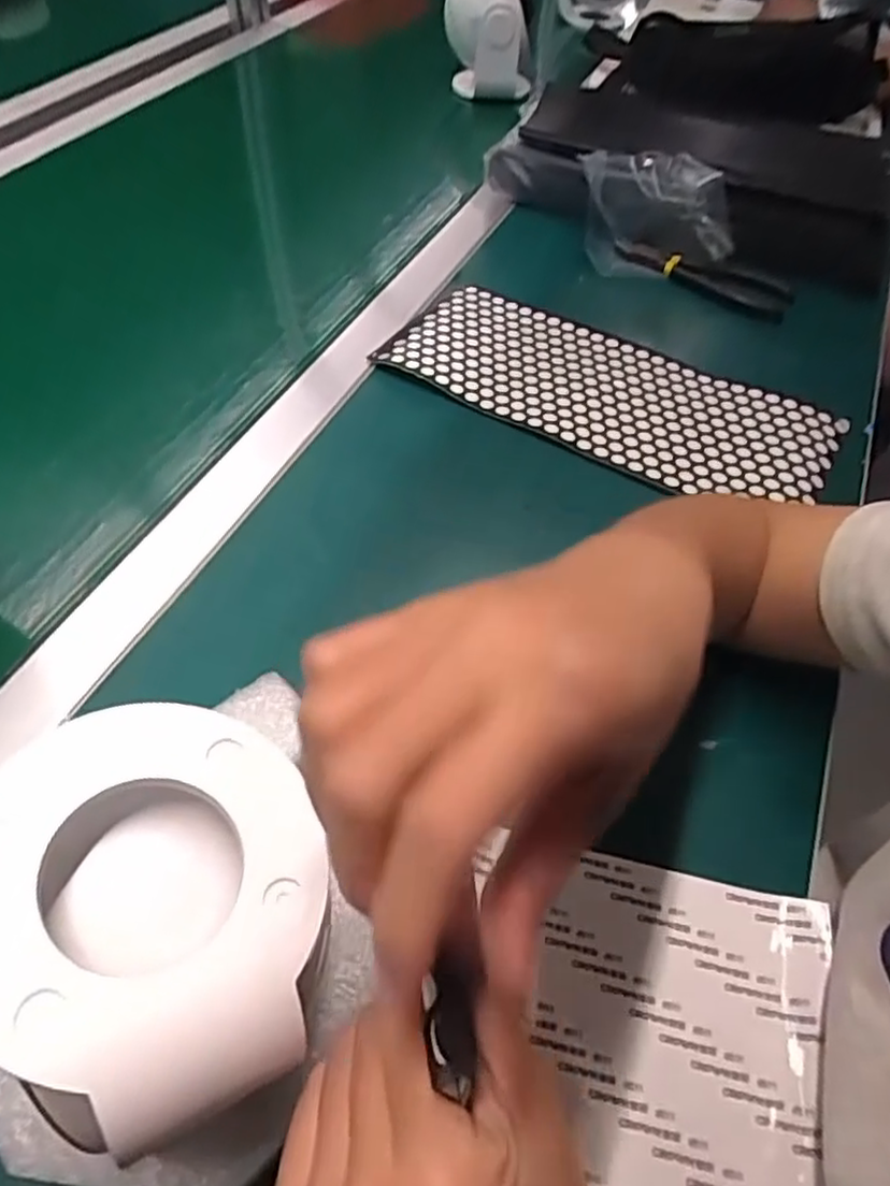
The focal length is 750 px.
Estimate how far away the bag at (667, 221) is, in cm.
64.4
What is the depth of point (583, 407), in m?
0.53
